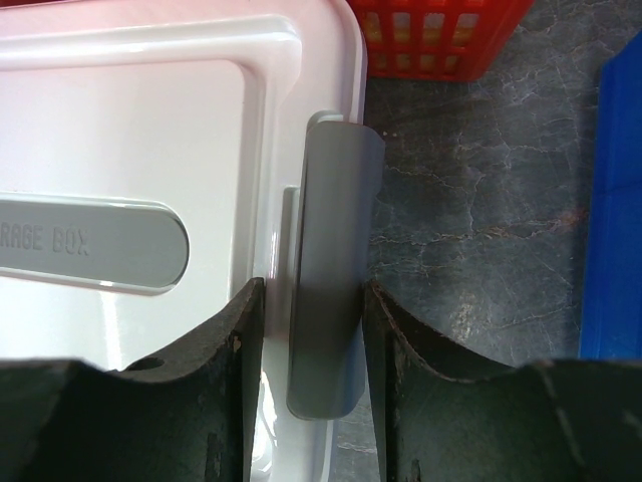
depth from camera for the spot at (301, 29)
6 in
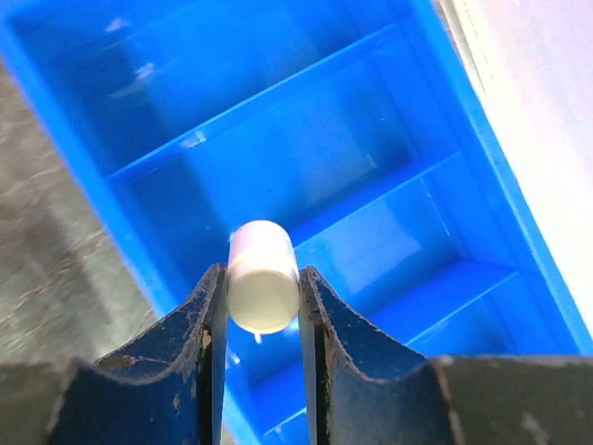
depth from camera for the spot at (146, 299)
11 in
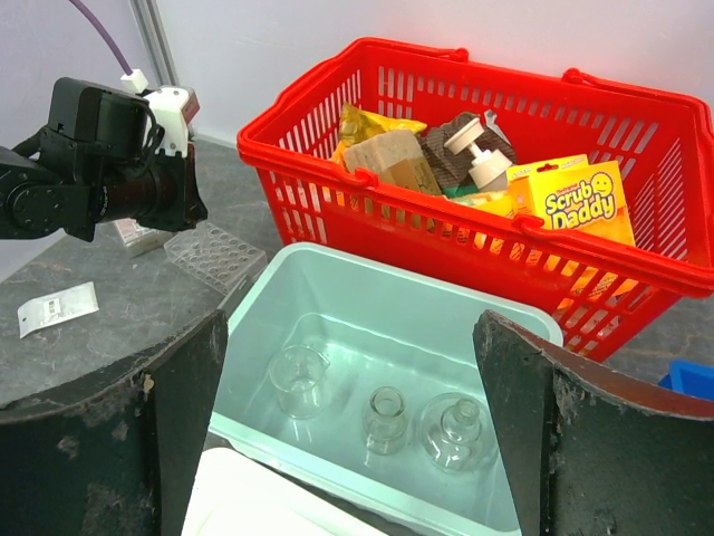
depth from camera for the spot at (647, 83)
21 in
